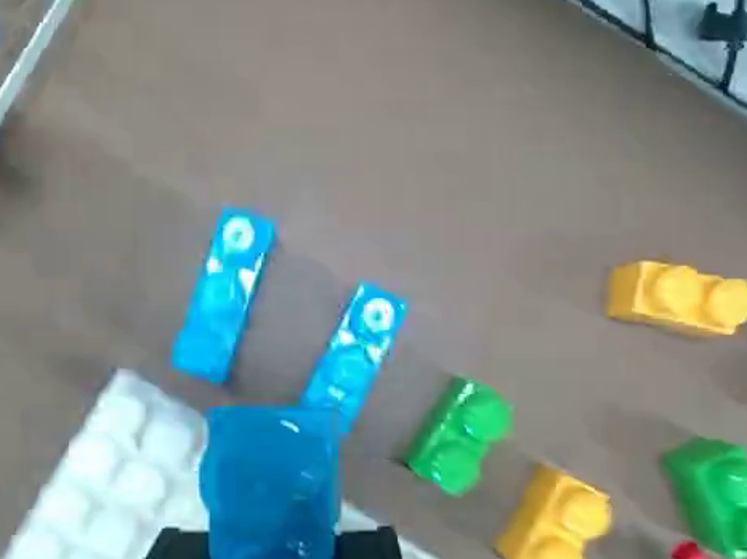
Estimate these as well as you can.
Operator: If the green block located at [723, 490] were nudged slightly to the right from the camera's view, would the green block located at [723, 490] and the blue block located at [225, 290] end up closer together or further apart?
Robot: further apart
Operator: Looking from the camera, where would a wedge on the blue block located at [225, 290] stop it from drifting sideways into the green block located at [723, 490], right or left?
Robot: right
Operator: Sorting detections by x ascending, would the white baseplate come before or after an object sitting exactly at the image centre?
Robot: before
